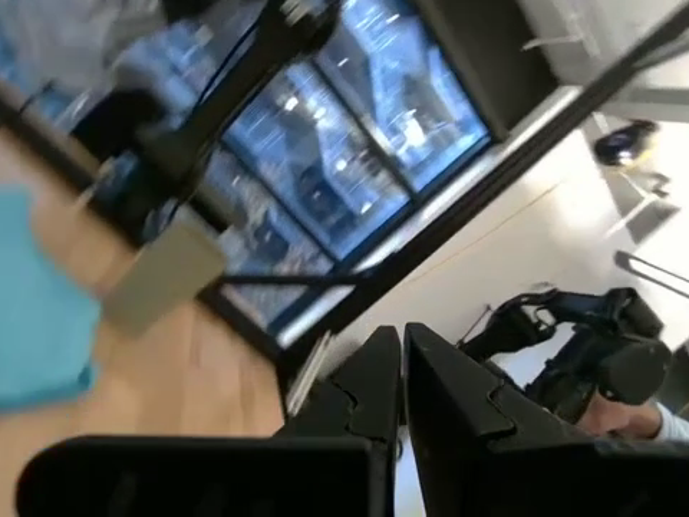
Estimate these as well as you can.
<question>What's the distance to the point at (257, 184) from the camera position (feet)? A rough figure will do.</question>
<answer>approximately 11 feet</answer>
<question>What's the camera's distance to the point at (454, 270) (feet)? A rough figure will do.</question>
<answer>approximately 11 feet</answer>
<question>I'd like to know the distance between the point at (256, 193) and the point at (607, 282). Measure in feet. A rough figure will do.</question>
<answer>approximately 9 feet</answer>
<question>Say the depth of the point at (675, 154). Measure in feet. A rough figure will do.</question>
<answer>approximately 10 feet</answer>
